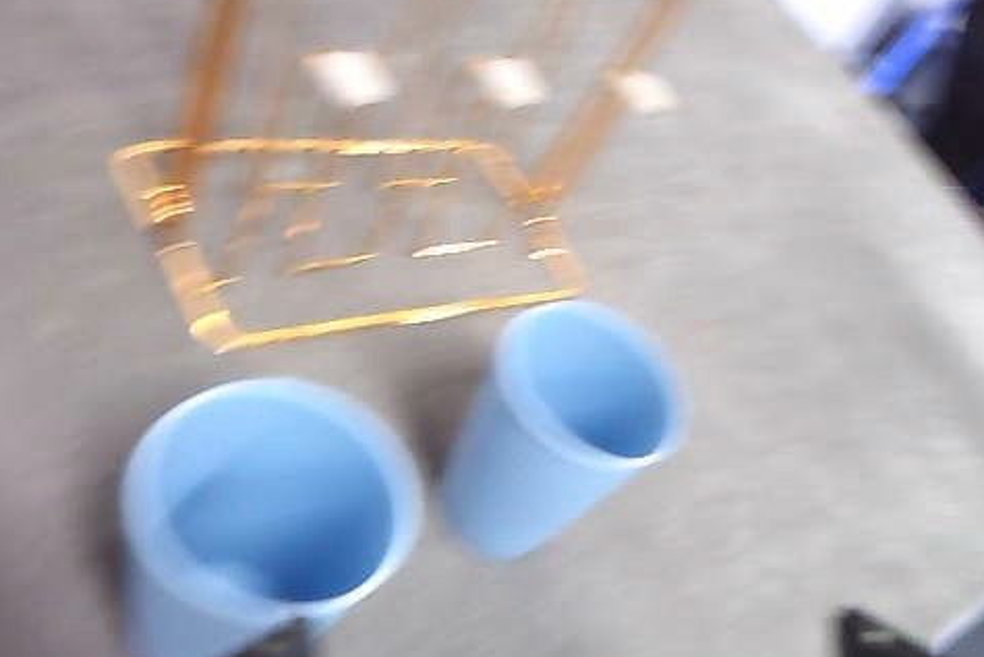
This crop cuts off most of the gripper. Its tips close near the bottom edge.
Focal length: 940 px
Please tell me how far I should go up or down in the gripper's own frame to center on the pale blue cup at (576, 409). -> down: 63 millimetres
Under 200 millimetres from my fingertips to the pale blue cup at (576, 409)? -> no
